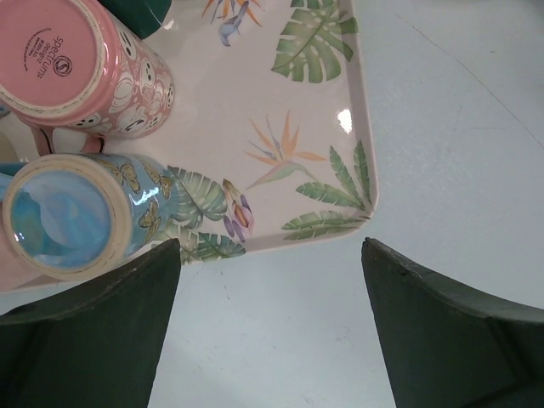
which direction does the floral tray at pixel (280, 93) need to be dragged to reach the blue butterfly mug at pixel (72, 212), right or left?

left

Judging by depth from the camera, is the floral tray at pixel (280, 93) closer or farther than the pink mug at pixel (81, 59)?

farther

Taking the floral tray at pixel (280, 93) as the reference, is the blue butterfly mug at pixel (72, 212) closer or farther from the camera's point of view?

closer

Which sideways direction, as seen in the image, moves the gripper toward the pink mug at pixel (81, 59)?

left

Which vertical direction in the frame gets the pink mug at pixel (81, 59) over to the blue butterfly mug at pixel (72, 212)?

down

Going by the picture alone, is the floral tray at pixel (280, 93) up or down from the blue butterfly mug at pixel (72, 212)? One word.

up

